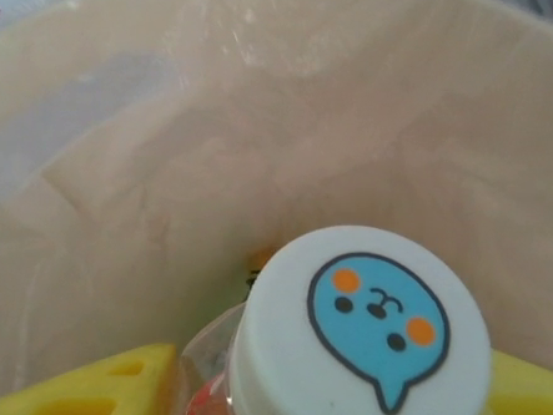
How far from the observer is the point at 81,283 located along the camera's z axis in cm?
23.6

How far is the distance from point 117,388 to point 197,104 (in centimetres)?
13.5

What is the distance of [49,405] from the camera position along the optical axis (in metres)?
0.072

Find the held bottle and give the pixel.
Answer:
[210, 374]

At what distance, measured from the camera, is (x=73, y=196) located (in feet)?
0.656

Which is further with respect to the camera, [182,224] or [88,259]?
[182,224]

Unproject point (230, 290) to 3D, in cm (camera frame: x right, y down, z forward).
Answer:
(-3.5, 6.4, 38.0)

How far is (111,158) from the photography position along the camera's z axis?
195 millimetres

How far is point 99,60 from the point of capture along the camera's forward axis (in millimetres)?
165

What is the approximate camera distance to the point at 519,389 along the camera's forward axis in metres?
0.070

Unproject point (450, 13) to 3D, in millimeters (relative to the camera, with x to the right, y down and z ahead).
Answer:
(44, -49, 120)

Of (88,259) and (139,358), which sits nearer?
(139,358)

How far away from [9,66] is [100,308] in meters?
0.144

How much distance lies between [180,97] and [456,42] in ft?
0.341

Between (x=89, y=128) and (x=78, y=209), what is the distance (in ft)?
0.134

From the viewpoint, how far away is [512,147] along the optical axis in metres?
0.144

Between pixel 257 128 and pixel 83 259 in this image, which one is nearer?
pixel 257 128

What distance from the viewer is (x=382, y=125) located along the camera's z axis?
0.171 m
